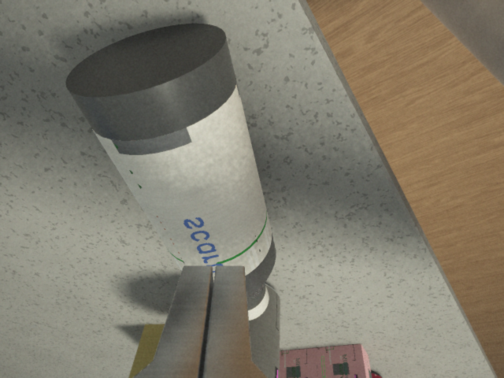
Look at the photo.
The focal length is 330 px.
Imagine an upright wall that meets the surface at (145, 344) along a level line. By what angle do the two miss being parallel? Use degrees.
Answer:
0
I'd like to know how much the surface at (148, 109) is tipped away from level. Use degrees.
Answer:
12
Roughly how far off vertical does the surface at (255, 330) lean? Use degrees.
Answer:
0
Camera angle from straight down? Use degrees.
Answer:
45
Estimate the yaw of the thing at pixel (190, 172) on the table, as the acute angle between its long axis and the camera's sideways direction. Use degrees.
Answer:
79
